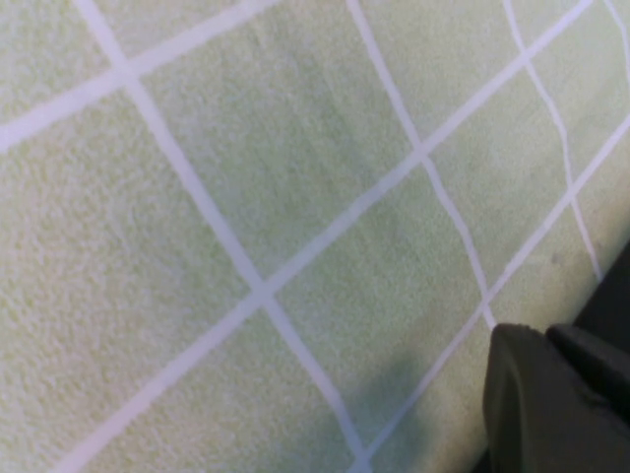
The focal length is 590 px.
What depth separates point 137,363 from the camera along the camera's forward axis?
0.278 ft

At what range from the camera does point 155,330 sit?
3.40 inches

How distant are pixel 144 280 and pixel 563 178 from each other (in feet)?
0.38

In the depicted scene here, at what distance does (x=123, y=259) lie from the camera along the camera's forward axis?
84 mm

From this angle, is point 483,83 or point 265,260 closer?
point 265,260

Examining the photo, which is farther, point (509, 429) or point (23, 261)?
point (509, 429)

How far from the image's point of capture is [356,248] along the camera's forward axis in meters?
0.11

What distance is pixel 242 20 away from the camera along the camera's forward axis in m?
0.10

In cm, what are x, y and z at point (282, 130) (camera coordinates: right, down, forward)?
(-0.5, -1.9, 10.1)

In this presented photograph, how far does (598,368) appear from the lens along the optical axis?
3.66 inches

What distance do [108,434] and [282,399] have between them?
28 millimetres

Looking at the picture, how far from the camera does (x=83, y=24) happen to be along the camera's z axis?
8.0 centimetres

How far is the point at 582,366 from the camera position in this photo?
0.309 ft

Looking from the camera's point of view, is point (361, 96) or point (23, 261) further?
point (361, 96)

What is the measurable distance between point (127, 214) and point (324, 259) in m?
0.04

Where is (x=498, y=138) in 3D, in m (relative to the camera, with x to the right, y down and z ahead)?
(0.043, -0.024, 0.137)

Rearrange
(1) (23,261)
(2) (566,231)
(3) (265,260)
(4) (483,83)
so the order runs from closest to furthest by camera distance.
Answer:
(1) (23,261), (3) (265,260), (4) (483,83), (2) (566,231)

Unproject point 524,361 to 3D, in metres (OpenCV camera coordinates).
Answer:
(0.034, 0.019, 0.095)

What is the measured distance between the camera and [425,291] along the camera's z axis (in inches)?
4.75

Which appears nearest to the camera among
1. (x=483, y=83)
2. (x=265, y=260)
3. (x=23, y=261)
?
(x=23, y=261)

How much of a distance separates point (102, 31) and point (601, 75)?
0.459 ft

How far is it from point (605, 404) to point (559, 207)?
8.1cm

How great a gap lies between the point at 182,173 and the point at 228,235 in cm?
1.2
